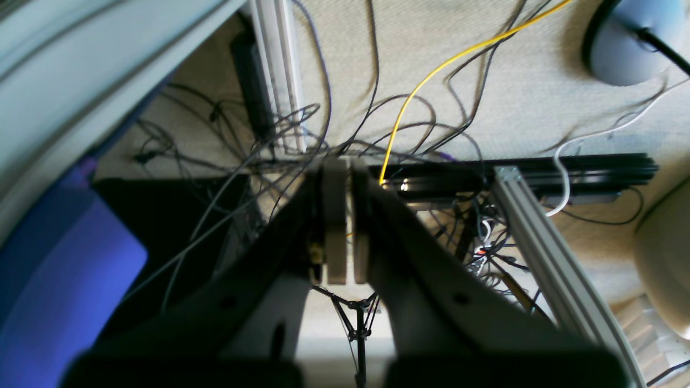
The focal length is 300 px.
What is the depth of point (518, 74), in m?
0.621
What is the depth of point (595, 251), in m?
1.045
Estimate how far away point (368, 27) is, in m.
0.560
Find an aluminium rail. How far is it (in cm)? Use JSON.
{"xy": [544, 243], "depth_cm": 59.7}
